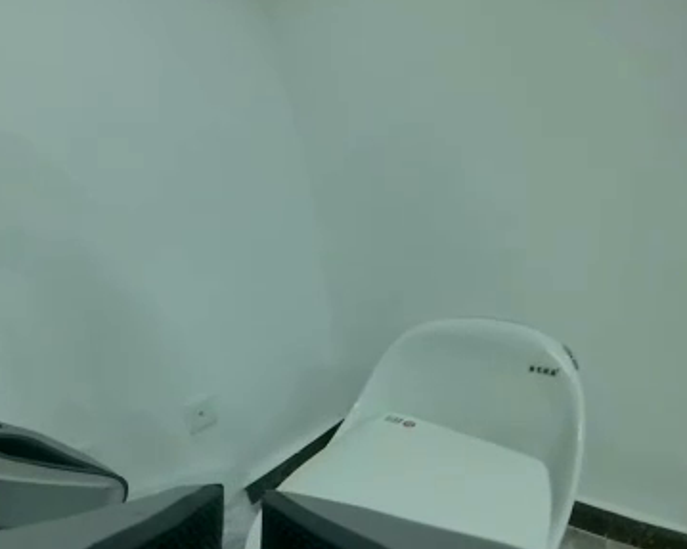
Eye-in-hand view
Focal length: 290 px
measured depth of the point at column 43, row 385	0.335 m.
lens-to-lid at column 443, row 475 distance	0.337 m.
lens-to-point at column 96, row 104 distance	0.467 m.
